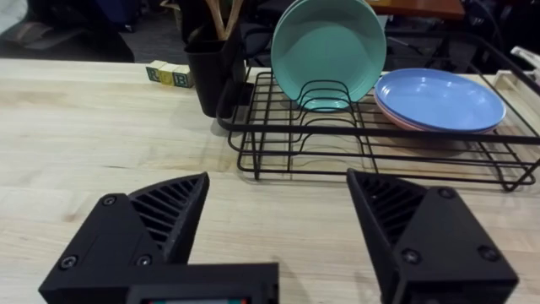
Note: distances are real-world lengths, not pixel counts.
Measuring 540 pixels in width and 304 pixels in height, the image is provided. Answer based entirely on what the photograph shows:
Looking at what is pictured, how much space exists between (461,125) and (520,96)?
216 mm

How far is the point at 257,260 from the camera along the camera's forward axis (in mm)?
314

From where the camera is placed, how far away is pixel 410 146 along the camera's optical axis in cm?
45.2

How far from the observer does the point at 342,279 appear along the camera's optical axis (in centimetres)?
29.9

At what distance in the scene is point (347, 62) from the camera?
495mm

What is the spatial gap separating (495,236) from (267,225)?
0.817ft

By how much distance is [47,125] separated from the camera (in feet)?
1.601

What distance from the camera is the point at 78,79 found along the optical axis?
0.604 metres

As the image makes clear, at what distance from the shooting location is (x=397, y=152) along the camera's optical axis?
1.454 ft

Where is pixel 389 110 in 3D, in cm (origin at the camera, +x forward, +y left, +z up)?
(43.2, -16.2, 5.3)

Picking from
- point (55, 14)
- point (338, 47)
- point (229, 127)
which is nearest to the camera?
point (229, 127)

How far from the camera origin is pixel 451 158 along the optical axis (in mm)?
433

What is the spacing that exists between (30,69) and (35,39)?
29.41 inches

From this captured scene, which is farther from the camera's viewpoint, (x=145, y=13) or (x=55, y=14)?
(x=145, y=13)

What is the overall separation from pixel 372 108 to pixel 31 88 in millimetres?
630

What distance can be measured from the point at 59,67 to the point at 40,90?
99 mm

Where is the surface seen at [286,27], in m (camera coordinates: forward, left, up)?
(0.474, -0.019, 0.185)

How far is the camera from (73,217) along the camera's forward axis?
1.161ft

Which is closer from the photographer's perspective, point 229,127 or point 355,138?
point 229,127

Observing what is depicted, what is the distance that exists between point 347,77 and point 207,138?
24.5 centimetres

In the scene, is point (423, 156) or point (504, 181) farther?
point (423, 156)

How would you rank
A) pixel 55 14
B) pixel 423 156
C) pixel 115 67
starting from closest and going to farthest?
pixel 423 156, pixel 115 67, pixel 55 14

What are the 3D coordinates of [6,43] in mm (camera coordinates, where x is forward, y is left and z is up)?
(1107, 961, 375)
